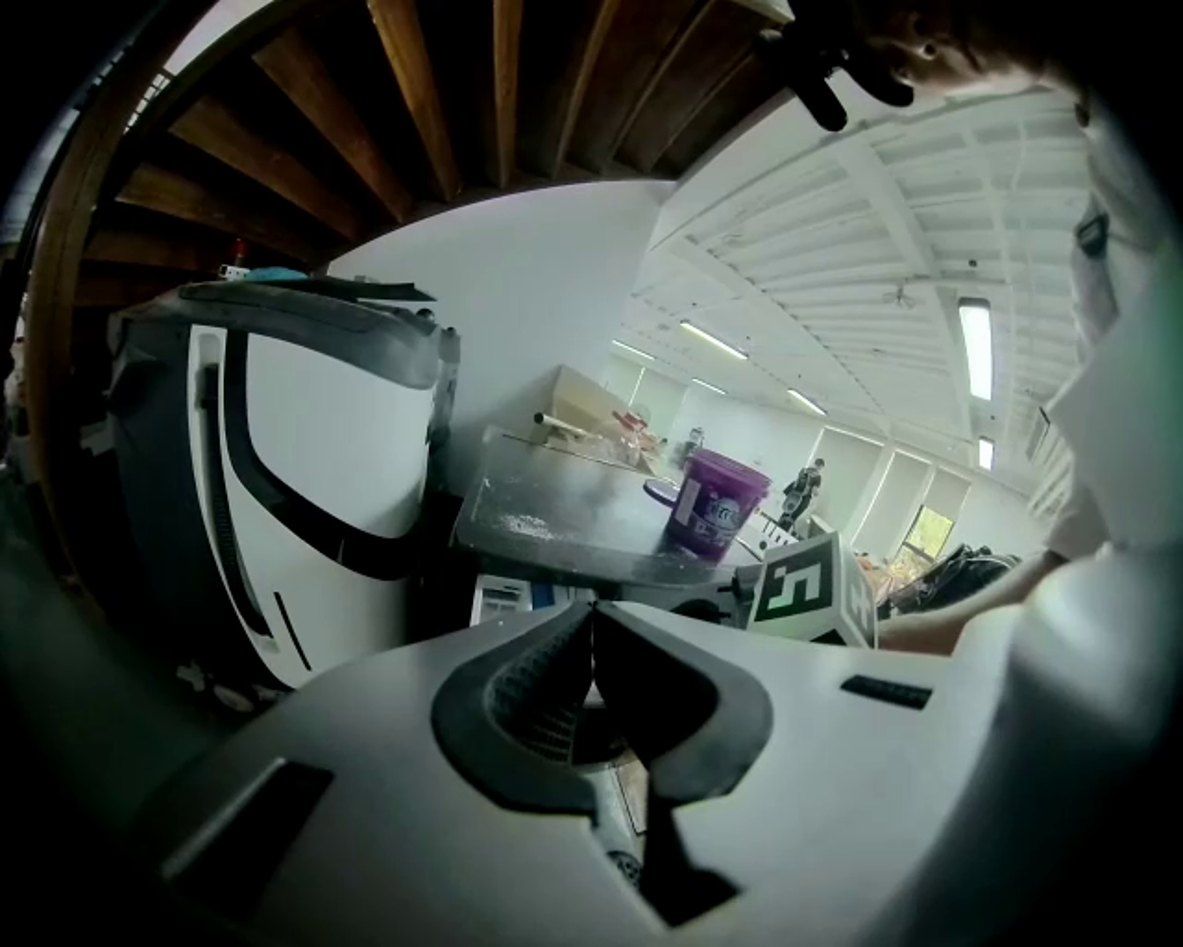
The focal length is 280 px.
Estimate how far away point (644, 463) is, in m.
1.385
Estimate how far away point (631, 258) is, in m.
1.461
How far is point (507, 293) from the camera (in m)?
1.354
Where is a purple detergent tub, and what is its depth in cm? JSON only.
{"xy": [716, 504], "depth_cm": 45.6}
